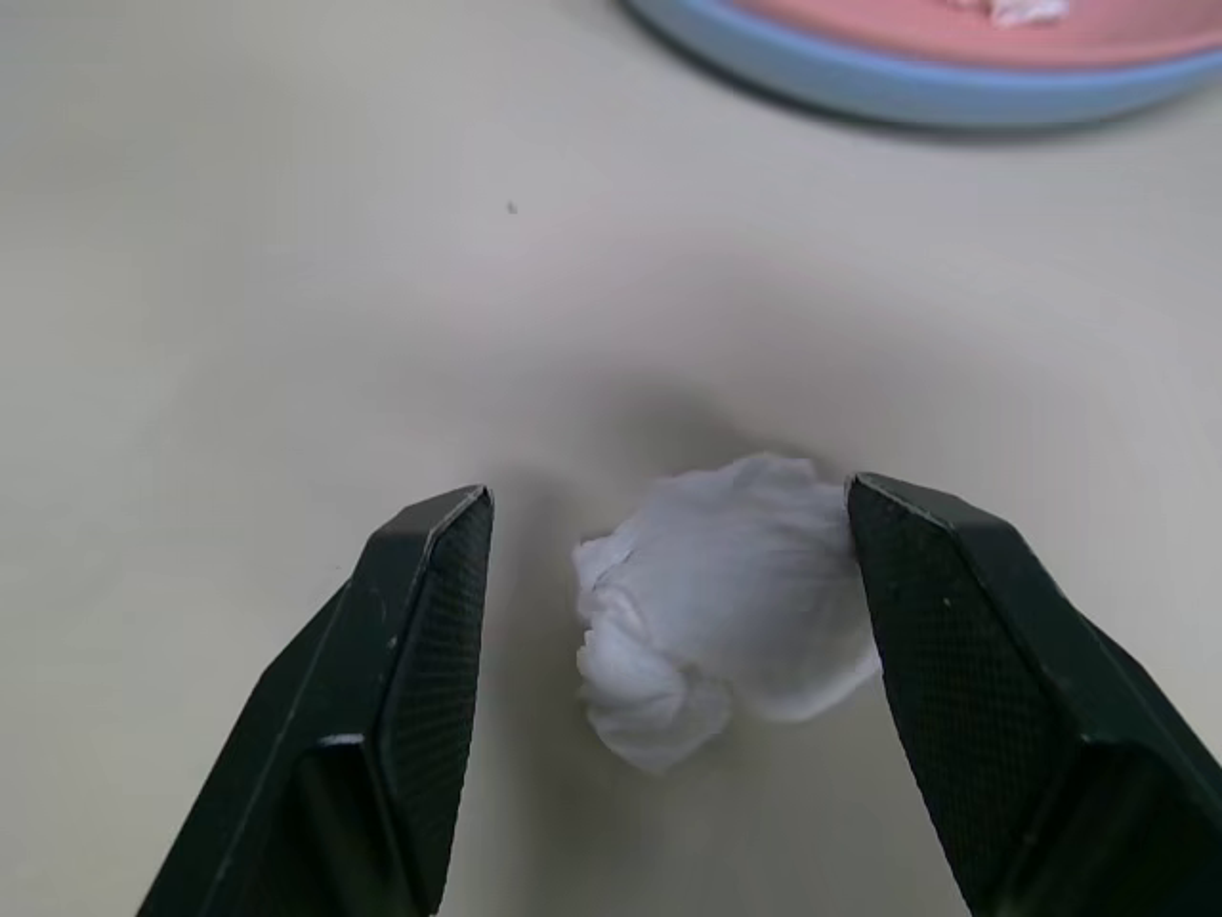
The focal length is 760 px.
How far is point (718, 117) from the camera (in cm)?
16.8
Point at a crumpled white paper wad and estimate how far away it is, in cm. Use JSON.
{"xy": [736, 598], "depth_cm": 9.8}
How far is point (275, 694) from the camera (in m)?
0.061
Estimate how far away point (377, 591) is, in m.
0.068
